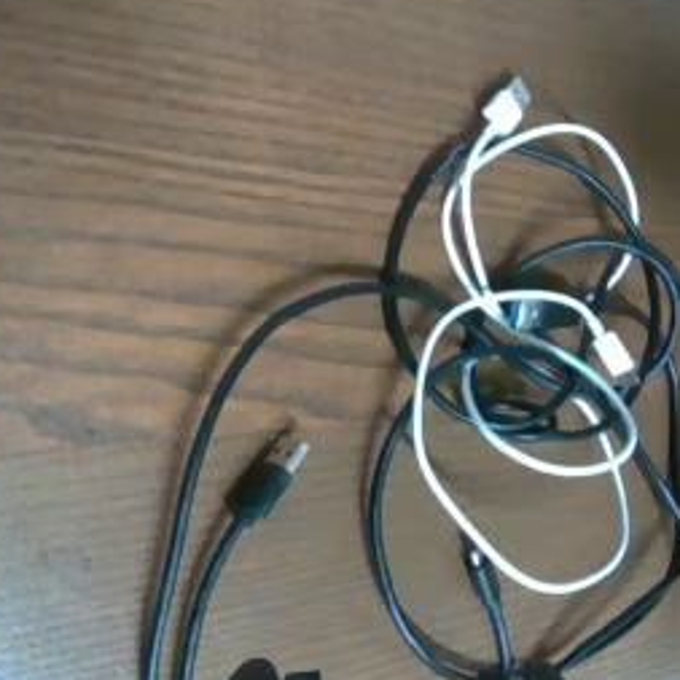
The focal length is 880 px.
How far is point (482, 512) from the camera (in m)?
0.362
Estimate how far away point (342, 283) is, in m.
0.319
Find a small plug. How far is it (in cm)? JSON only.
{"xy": [264, 482], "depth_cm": 29.6}
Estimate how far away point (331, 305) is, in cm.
31.7
